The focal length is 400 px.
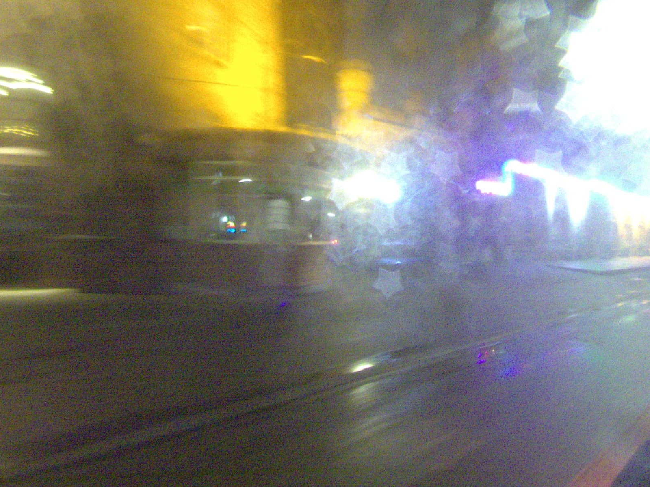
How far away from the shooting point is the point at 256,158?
858cm

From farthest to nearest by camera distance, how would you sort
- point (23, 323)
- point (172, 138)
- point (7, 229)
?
1. point (7, 229)
2. point (172, 138)
3. point (23, 323)

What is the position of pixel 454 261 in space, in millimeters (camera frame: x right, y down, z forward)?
(5817, 759, 17923)

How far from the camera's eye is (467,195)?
18318 mm

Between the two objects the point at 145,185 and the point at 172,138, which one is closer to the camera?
the point at 172,138

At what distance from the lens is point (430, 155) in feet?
57.7

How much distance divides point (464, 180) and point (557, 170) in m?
8.74

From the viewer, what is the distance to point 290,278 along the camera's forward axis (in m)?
8.82

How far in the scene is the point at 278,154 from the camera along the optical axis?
8508mm

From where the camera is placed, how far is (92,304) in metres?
7.59

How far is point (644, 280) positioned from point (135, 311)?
17.4m

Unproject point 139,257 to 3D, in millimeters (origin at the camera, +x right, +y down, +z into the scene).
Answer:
(-3985, 280, 8801)

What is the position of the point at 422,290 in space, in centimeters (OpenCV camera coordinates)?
(254, 118, 1044)

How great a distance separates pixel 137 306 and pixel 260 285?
2346 millimetres

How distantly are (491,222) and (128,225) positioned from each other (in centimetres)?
1788

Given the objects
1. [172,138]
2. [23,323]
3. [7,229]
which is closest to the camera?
[23,323]

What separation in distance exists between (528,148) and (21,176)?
20987 mm

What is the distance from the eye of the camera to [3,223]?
8356mm

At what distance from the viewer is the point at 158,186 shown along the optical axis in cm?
931

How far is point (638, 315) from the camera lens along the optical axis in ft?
26.6

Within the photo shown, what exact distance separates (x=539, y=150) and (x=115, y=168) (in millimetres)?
20739

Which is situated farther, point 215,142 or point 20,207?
point 20,207
